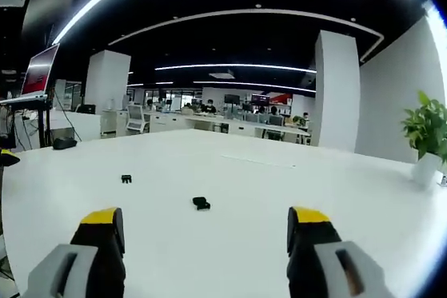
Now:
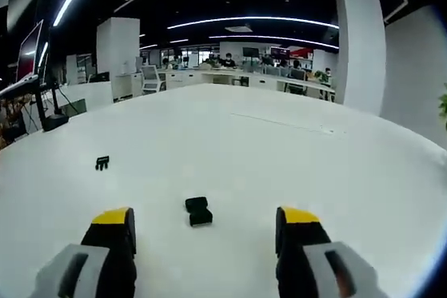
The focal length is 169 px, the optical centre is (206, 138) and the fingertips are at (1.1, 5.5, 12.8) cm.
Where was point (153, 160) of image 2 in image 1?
[164, 181]
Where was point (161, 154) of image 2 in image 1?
[169, 178]
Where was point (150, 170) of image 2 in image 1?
[164, 186]
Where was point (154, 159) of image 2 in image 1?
[165, 180]
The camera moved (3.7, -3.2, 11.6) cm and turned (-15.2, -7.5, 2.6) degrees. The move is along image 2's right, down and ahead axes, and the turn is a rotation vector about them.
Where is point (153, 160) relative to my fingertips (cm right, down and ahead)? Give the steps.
Match in image 1: (164, 181)
Lens distortion: small
Without the rotation = (164, 181) rotated by (15.2, 7.5, -2.6) degrees = (189, 136)
Disparity in x = 189 - 153 = 36 px
Pixels from centre = 189 - 206 = -17 px
Depth = (focal length × move right - pixels from centre × move ahead) / disparity = (169 × 3.7 - (-17) × 11.6) / 36 = (625.3 - (-197.2)) / 36 = 822.5 / 36 = 22.8 cm
Right of the camera ≈ -7.6 cm
Down from the camera ≈ 3.2 cm
Offset = (right, down, depth) - fingertips = (-7.6, 3.2, 22.8) - (1.1, 5.5, 12.8) = (-8.7, -2.3, 10.0) cm
Would closing now pinch that exact spot? no
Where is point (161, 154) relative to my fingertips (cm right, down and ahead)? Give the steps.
Match in image 1: (169, 178)
Lens distortion: small
Without the rotation = (169, 178) rotated by (15.2, 7.5, -2.6) degrees = (193, 133)
Disparity in x = 193 - 161 = 32 px
Pixels from centre = 193 - 206 = -13 px
Depth = (focal length × move right - pixels from centre × move ahead) / disparity = (169 × 3.7 - (-13) × 11.6) / 32 = (625.3 - (-150.8)) / 32 = 776.1 / 32 = 24.3 cm
Right of the camera ≈ -6.7 cm
Down from the camera ≈ 2.4 cm
Offset = (right, down, depth) - fingertips = (-6.7, 2.4, 24.3) - (1.1, 5.5, 12.8) = (-7.8, -3.1, 11.5) cm
Would closing now pinch that exact spot? no
